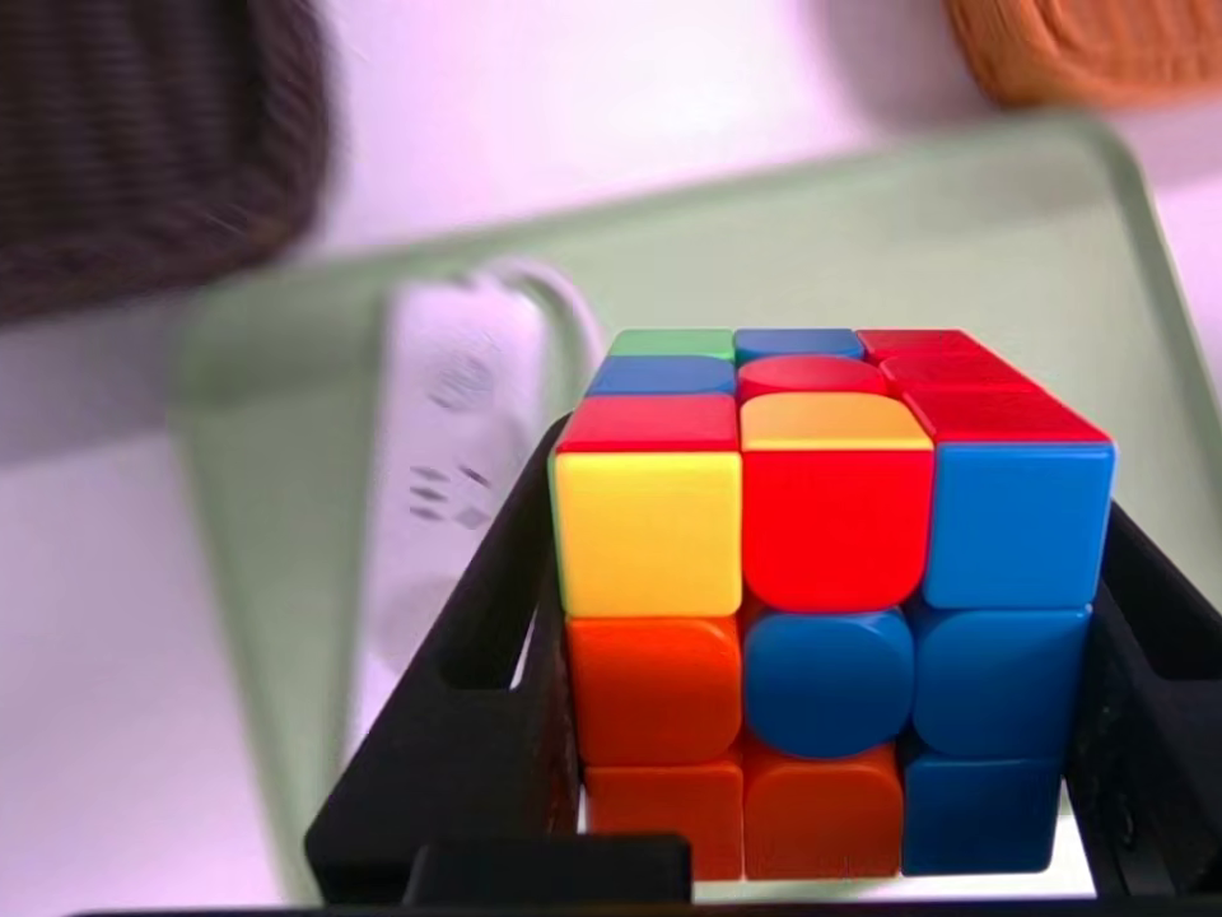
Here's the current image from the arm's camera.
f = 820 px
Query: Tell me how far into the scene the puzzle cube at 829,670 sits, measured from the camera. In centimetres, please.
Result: 9.4 cm
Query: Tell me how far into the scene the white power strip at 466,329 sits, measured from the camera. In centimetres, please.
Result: 27.5 cm
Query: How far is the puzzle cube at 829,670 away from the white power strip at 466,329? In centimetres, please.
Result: 21.8 cm
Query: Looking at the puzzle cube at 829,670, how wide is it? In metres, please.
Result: 0.019 m
